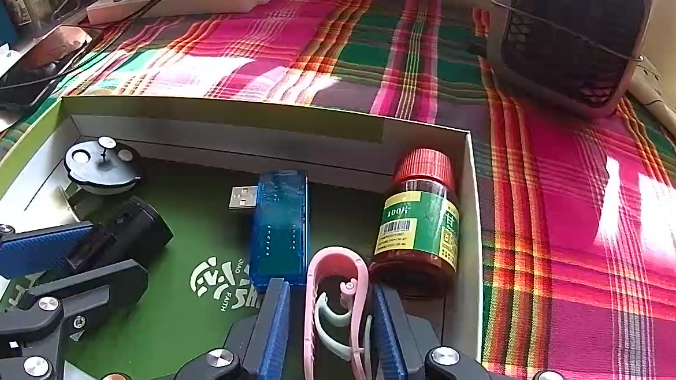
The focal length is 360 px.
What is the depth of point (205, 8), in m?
0.330
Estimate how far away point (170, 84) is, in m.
0.238
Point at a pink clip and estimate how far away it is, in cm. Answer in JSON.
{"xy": [336, 305], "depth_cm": 12.4}
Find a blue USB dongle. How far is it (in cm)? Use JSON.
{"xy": [279, 230], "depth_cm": 13.8}
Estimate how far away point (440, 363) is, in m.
0.075
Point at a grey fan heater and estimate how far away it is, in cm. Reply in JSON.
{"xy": [573, 16], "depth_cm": 17.2}
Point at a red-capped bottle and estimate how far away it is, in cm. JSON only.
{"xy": [420, 218], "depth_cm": 12.1}
